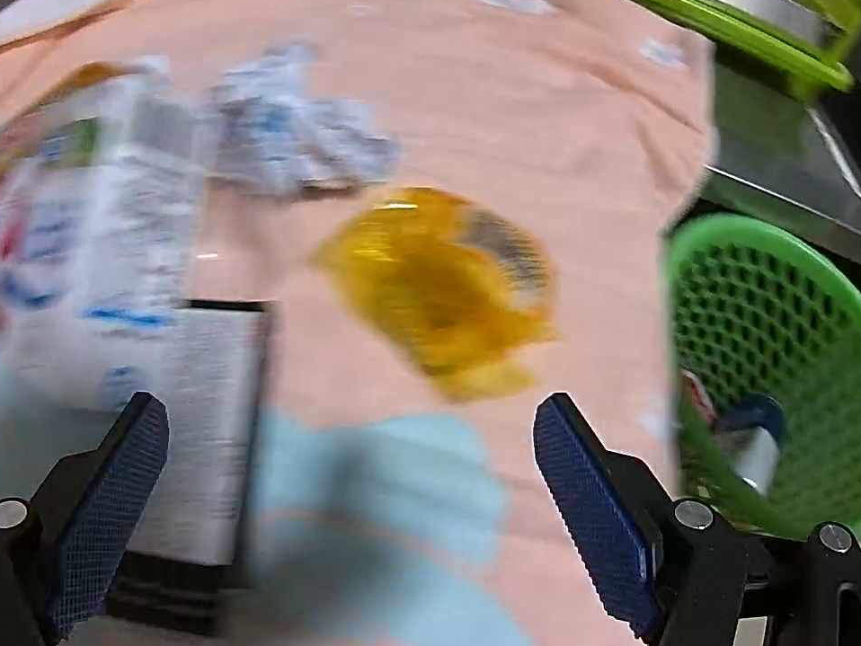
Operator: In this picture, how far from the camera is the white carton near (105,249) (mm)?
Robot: 157 millimeters
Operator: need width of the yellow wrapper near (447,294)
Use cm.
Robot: 9.1 centimeters
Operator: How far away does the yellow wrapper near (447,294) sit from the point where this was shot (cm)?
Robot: 21.5 centimeters
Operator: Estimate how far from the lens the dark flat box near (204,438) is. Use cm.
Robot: 17.9 centimeters
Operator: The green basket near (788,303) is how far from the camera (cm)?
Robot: 37.8 centimeters
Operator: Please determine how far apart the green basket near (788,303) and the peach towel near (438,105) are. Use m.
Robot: 0.360 meters
